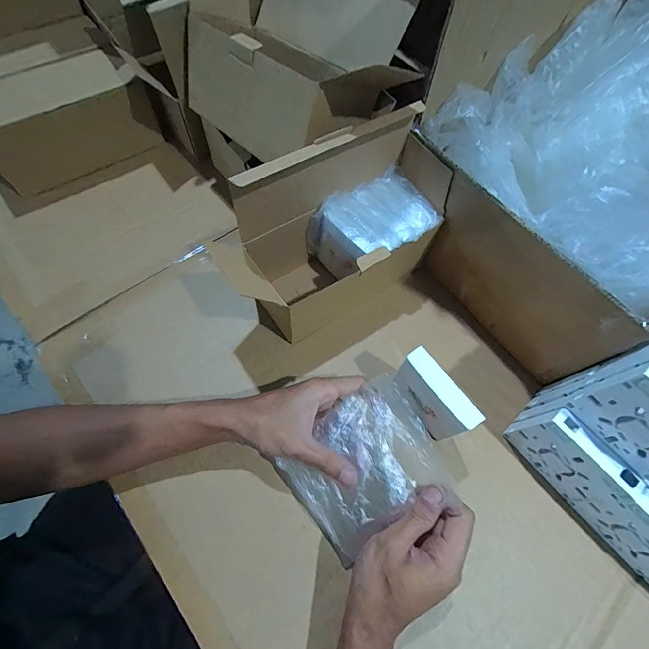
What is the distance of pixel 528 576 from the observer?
34.3 centimetres

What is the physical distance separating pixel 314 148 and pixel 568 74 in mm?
285

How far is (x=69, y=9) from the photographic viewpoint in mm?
496

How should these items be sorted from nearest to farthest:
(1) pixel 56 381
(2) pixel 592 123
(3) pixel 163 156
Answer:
(2) pixel 592 123 < (1) pixel 56 381 < (3) pixel 163 156

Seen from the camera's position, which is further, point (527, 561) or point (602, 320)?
point (527, 561)

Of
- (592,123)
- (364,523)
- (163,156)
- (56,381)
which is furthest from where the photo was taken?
(163,156)

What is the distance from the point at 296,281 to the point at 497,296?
0.26m

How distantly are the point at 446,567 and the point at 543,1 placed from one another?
1.662 feet

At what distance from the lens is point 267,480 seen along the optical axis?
1.191ft

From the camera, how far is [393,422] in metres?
0.32

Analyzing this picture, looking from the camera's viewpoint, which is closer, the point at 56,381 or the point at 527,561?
the point at 527,561

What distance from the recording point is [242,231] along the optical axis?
0.35 metres

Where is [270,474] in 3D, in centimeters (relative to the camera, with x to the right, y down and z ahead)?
(-5.7, 15.7, 36.5)

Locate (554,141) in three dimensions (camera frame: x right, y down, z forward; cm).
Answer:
(23.7, -18.8, 36.0)

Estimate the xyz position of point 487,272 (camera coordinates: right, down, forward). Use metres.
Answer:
(0.185, -0.059, 0.396)

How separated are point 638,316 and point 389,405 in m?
0.22

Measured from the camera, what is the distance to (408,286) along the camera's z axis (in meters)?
0.47

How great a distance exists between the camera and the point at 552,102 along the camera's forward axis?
14.78 inches

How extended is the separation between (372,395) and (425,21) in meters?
0.38

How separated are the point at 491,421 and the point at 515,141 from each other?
0.32m

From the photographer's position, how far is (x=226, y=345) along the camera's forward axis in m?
0.42

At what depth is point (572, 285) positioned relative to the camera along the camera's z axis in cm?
32.2
